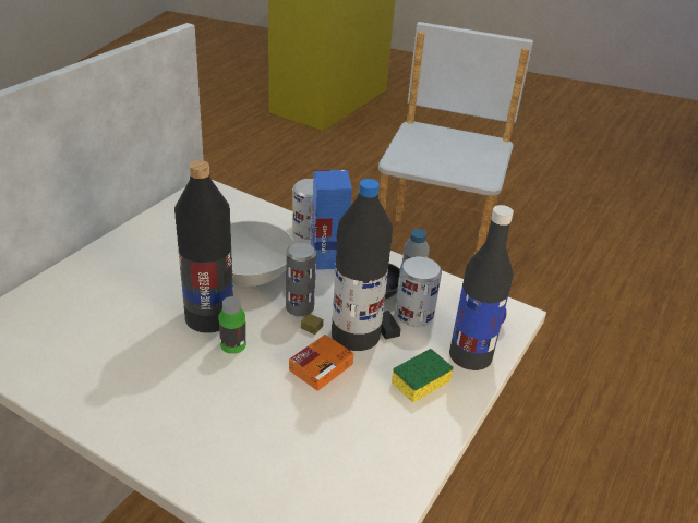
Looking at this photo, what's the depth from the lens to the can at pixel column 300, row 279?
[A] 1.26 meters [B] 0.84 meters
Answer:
A
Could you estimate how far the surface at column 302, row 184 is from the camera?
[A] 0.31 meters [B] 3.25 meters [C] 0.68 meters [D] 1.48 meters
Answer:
D
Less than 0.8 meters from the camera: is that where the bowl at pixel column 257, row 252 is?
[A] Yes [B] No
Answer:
B
